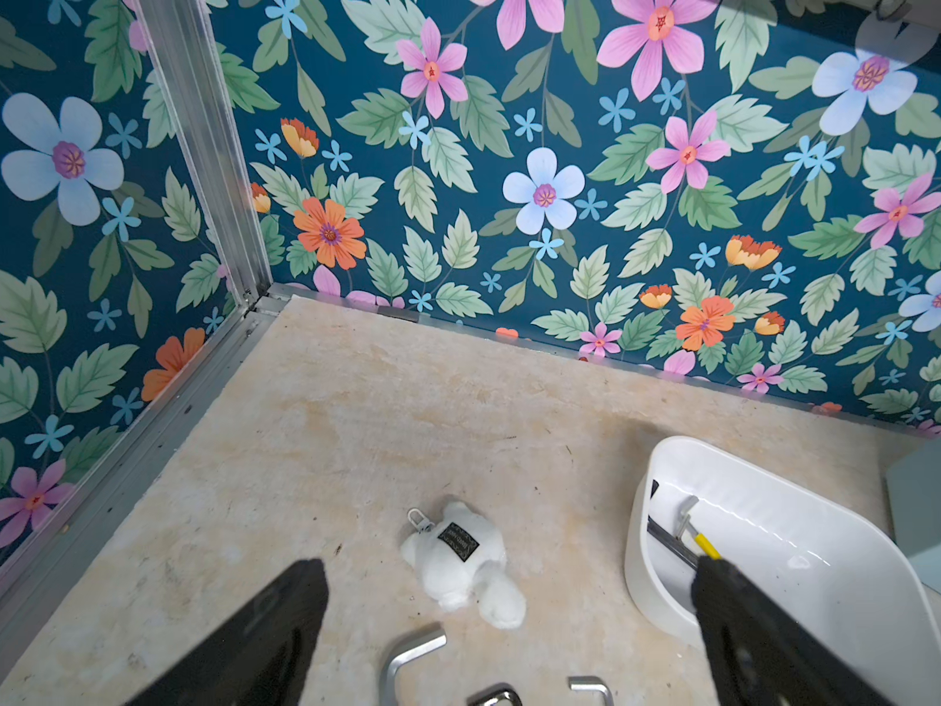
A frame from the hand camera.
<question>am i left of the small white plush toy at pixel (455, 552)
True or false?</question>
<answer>False</answer>
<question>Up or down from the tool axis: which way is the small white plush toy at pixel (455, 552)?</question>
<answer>Down</answer>
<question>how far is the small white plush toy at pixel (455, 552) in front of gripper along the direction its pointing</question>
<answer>142 mm</answer>
